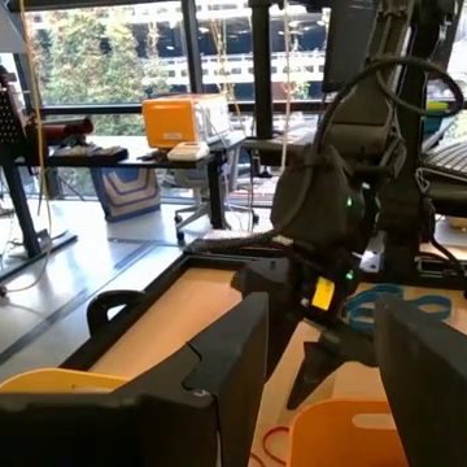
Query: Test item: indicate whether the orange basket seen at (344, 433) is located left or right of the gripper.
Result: Right.
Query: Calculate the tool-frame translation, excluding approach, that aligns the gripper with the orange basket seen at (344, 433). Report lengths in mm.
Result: 35 millimeters right / 205 millimeters down.
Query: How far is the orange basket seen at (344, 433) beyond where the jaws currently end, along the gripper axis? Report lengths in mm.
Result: Roughly 164 millimeters.
